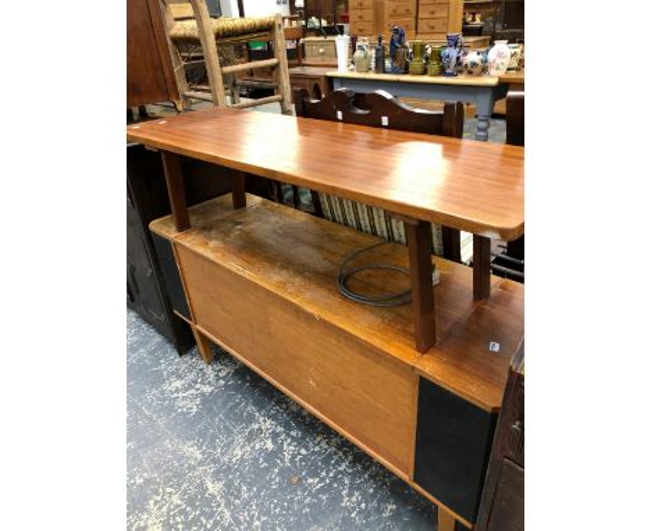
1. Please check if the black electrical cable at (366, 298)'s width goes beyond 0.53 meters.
No
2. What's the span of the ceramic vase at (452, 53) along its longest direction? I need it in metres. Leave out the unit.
0.26
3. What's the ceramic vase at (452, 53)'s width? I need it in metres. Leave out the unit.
0.12
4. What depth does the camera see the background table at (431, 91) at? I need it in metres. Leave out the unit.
3.56
